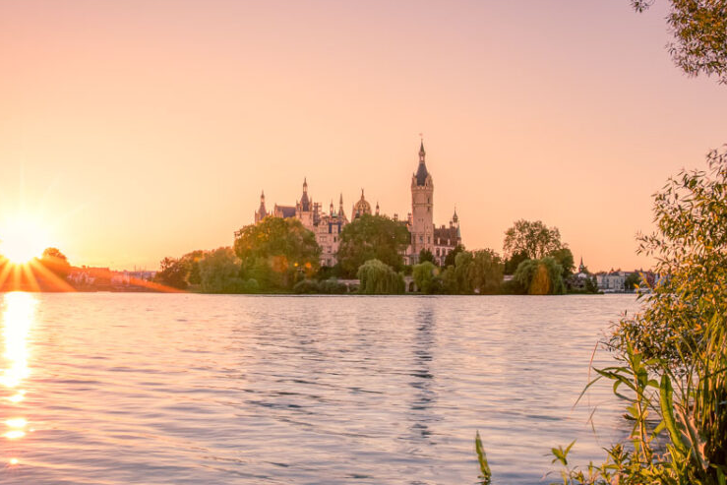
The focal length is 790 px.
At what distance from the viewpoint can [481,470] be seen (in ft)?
32.8

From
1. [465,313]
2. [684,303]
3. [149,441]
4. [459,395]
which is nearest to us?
[684,303]

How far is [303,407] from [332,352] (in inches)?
549

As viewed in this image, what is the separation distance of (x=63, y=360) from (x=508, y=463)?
60.7ft

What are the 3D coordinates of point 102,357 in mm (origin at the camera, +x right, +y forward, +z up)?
(-8762, 26149, -3868)

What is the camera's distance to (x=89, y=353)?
2761 cm

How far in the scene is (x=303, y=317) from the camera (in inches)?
2346

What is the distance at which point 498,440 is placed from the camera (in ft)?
40.4

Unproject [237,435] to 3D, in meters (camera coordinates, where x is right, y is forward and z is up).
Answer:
(-2.02, 12.51, -3.09)

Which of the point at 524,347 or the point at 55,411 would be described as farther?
the point at 524,347

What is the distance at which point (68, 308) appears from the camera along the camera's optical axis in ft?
254

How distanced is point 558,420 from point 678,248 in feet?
13.3

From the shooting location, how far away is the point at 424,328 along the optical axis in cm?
4673

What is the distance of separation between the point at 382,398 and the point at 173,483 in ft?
27.8

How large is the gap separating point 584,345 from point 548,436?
22279mm

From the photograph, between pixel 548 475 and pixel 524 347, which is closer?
pixel 548 475

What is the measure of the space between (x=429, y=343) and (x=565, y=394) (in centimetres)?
1662

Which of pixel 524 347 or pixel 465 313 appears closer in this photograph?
pixel 524 347

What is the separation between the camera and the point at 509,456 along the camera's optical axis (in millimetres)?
11004

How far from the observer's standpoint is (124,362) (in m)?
24.6

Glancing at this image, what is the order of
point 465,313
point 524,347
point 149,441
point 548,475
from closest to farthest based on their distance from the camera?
point 548,475 < point 149,441 < point 524,347 < point 465,313

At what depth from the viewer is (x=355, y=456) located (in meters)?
10.9

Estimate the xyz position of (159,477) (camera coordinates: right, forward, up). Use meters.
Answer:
(-2.46, 9.38, -2.84)
